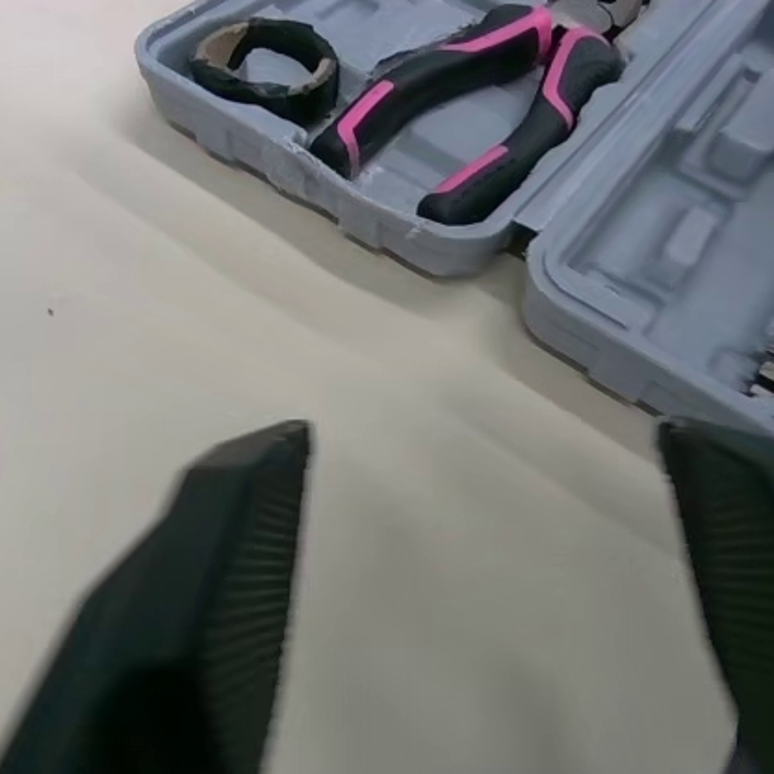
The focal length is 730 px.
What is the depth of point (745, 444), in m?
0.09
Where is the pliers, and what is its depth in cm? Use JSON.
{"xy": [570, 32], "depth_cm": 23.7}
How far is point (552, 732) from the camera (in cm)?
13.7
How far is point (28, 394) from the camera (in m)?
0.16
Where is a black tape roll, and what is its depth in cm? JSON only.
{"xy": [303, 103], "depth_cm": 20.2}
